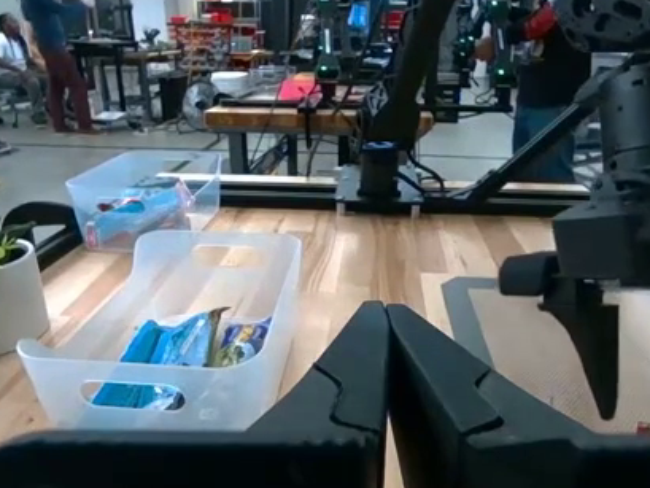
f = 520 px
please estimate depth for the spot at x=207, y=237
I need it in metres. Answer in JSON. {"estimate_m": 0.447}
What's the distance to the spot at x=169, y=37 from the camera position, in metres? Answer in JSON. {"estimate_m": 4.638}
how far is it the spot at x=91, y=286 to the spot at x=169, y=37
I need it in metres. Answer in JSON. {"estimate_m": 4.660}
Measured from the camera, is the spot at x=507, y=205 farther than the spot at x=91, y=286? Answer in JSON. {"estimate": true}
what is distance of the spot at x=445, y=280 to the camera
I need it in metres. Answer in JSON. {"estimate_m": 0.542}
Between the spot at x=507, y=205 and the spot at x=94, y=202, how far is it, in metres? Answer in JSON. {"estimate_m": 0.548}
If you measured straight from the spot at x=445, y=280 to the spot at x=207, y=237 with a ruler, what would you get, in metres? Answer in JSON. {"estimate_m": 0.252}
